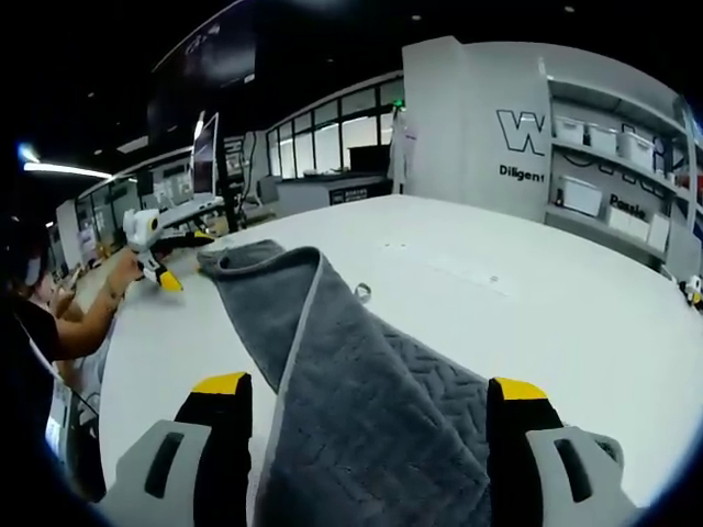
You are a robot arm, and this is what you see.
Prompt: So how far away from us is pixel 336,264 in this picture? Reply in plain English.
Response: The depth at pixel 336,264 is 0.41 m.

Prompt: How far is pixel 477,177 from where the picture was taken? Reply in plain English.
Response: Judging by eye, pixel 477,177 is 2.21 m from the camera.

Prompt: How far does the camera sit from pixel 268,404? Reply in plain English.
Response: Along the camera's viewing axis, pixel 268,404 is 0.17 m out.

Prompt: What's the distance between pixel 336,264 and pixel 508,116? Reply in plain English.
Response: The 3D distance between pixel 336,264 and pixel 508,116 comes to 2.57 m.

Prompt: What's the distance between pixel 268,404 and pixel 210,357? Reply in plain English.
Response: The distance separating pixel 268,404 and pixel 210,357 is roughly 0.10 m.

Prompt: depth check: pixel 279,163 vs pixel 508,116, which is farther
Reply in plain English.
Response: Ranking pixel 279,163 and pixel 508,116 by depth, the farther comes out as pixel 279,163.

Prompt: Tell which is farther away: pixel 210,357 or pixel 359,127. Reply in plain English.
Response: In this photo, of pixel 210,357 and pixel 359,127, the more distant one is pixel 359,127.

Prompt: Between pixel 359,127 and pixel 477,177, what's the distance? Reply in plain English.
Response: A straight line from pixel 359,127 to pixel 477,177 would be 2.62 m long.

